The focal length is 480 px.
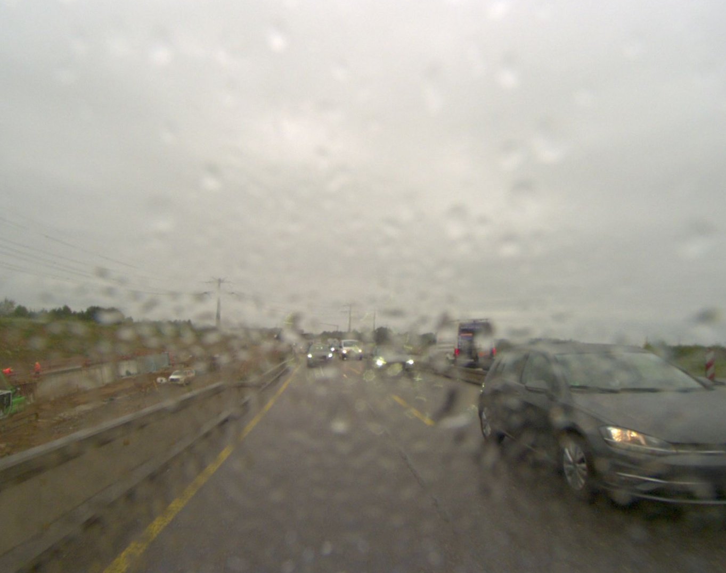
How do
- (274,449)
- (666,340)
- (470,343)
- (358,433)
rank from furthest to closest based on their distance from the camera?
1. (666,340)
2. (470,343)
3. (358,433)
4. (274,449)

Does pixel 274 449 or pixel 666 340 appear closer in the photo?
pixel 274 449

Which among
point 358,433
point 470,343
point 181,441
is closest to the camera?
point 181,441

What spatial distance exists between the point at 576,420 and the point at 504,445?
172 cm

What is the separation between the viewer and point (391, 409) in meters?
11.7

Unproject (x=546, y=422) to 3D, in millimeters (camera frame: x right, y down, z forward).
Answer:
(1944, 1463, 5177)

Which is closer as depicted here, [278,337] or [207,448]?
[207,448]

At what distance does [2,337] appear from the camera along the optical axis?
54.2m

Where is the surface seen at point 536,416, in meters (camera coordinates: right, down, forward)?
(1.91, 1.46, 5.39)

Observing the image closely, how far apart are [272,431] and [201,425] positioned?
1.63 meters

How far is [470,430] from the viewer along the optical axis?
7778 millimetres

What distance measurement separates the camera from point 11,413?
31.5 m

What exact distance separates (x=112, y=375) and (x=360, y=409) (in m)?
67.3

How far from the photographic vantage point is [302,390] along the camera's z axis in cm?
1677

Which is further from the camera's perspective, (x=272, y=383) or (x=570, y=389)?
(x=272, y=383)

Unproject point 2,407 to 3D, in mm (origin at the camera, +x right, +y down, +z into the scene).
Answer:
(-24796, 8254, 30829)

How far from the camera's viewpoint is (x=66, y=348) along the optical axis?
63747mm

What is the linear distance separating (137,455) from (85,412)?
1575 inches

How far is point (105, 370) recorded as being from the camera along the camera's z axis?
215ft

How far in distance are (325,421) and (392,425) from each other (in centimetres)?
160

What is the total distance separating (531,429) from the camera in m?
5.35

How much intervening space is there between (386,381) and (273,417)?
942 centimetres

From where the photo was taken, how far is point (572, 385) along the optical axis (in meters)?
6.80
